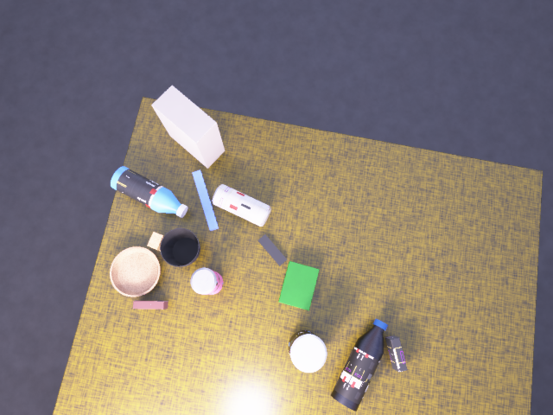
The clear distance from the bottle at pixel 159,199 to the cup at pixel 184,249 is 3.5cm.
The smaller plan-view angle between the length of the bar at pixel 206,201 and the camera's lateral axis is 71°.
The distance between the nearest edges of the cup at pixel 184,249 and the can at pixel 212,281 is 3.0cm.
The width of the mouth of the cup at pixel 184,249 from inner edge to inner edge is 8.3cm.
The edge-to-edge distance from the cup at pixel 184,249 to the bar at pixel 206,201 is 3.8cm.
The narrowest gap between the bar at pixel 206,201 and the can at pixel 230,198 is 0.8cm.
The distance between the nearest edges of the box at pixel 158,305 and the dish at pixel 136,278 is 0.8cm.
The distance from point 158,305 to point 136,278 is 9.5cm.
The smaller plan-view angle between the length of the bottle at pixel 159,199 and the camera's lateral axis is 28°.
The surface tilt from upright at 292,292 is 90°.
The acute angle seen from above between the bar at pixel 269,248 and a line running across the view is 49°.
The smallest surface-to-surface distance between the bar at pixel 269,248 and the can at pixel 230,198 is 2.0cm.
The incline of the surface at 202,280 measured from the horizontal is 0°.
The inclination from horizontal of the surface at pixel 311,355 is 0°.
